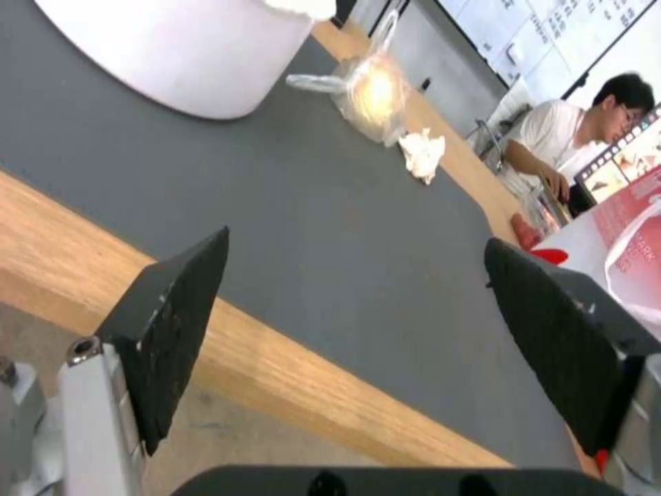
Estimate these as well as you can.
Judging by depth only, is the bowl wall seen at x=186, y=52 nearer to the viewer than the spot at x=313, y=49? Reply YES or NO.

YES

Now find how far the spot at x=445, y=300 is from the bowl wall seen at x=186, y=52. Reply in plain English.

As the crow flies, the bowl wall seen at x=186, y=52 to the spot at x=445, y=300 is 0.289 metres.

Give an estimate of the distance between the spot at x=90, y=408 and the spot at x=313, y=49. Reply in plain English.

From the spot at x=90, y=408 to the spot at x=313, y=49 it is 0.450 metres.

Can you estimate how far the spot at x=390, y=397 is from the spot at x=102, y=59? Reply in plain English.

Measured point to point, the spot at x=102, y=59 and the spot at x=390, y=397 are 0.241 metres apart.

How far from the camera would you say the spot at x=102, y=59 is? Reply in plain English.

Looking through the camera, the spot at x=102, y=59 is about 0.192 metres away.

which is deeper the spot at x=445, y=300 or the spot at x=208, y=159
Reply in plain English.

When the spot at x=445, y=300 and the spot at x=208, y=159 are compared by camera distance, the farther is the spot at x=445, y=300.

